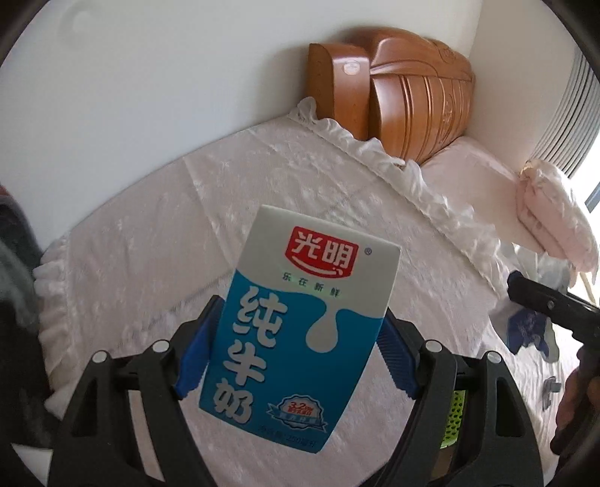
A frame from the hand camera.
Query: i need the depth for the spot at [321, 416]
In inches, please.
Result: about 3 inches
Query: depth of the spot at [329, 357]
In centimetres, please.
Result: about 8 centimetres
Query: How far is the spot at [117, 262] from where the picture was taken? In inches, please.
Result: about 11 inches
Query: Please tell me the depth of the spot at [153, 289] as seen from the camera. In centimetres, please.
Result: about 26 centimetres
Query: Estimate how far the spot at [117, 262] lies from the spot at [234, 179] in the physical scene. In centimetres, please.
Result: about 24 centimetres
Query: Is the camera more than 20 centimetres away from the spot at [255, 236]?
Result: no
